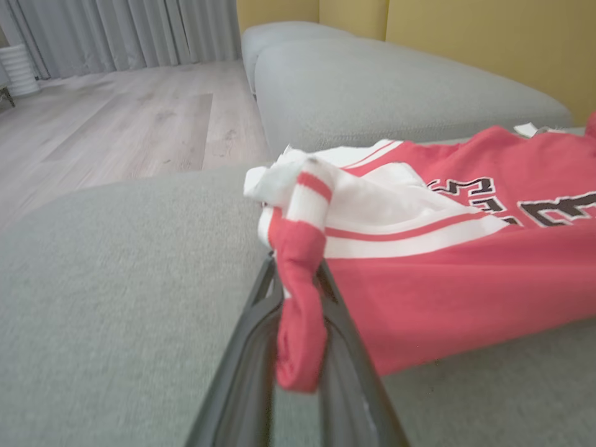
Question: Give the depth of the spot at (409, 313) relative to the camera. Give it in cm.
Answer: 13.2 cm.

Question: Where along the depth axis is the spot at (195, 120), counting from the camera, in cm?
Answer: 162.9 cm.

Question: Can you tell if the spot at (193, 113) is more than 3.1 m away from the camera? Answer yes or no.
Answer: No.

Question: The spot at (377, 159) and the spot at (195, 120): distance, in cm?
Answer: 153.7 cm.

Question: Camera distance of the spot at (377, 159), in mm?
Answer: 315 mm.

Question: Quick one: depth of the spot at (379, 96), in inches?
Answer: 22.6 in.

